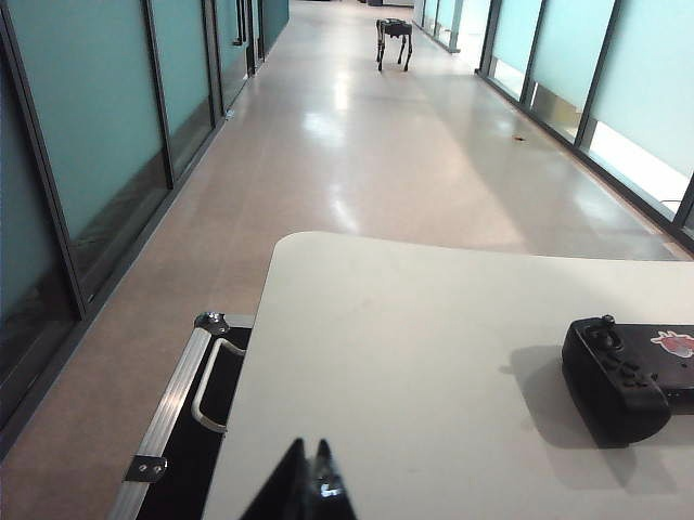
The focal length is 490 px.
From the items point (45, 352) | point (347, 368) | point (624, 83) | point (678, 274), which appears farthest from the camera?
point (624, 83)

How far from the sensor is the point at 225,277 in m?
1.75

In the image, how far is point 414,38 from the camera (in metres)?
6.48

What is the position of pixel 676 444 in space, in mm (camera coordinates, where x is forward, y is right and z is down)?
(368, 239, 137)

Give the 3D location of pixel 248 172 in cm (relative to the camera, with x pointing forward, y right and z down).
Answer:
(259.9, -56.7, -46.9)

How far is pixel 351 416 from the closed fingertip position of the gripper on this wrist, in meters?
0.28

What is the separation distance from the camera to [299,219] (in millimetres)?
2177

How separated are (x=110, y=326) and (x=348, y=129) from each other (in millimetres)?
2259

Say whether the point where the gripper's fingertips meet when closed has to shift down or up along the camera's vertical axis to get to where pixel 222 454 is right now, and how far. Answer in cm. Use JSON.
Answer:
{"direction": "down", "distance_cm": 9.2}

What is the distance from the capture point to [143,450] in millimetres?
557

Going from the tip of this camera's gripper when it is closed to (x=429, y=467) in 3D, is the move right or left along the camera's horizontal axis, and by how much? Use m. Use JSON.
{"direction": "right", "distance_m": 0.059}

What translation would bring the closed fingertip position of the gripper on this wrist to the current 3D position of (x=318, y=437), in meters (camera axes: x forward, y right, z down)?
(0.255, -0.018, 0.087)

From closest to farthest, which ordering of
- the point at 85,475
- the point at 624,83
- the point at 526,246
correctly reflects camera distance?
the point at 85,475
the point at 526,246
the point at 624,83

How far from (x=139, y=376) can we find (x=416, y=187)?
1.68m

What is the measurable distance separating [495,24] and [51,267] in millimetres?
4632

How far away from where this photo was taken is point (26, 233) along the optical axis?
1.18 metres

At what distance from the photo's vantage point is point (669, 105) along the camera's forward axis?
2333 millimetres

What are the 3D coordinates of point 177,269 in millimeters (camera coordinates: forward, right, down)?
(1776, -644, 28)

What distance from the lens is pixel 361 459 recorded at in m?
0.34

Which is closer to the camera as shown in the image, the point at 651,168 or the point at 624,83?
the point at 651,168

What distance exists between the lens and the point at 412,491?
0.32 m

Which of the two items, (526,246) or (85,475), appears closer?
(85,475)

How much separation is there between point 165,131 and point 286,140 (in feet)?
3.41

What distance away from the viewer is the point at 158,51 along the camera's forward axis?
2.02 metres

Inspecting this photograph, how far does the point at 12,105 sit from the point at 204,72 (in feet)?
6.04

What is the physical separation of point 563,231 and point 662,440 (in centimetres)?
200.5
